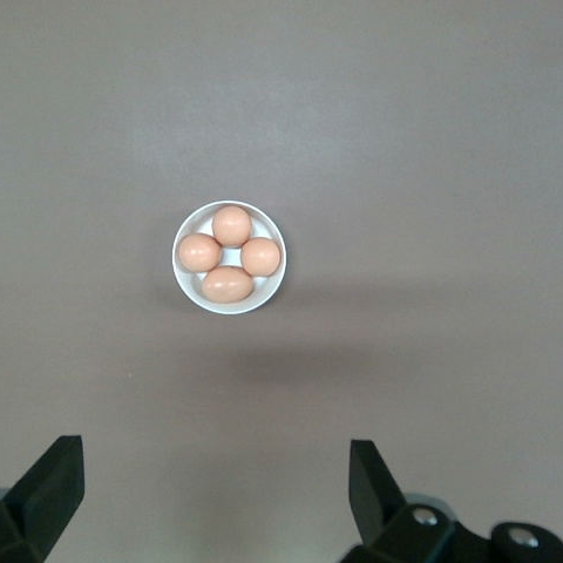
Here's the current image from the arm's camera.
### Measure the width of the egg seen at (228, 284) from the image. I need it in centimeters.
Something like 5.4 centimeters.

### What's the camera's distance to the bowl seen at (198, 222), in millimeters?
Close to 492 millimeters.

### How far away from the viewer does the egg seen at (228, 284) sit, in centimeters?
48.4 centimeters, roughly.

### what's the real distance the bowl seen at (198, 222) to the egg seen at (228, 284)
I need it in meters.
roughly 0.075 meters

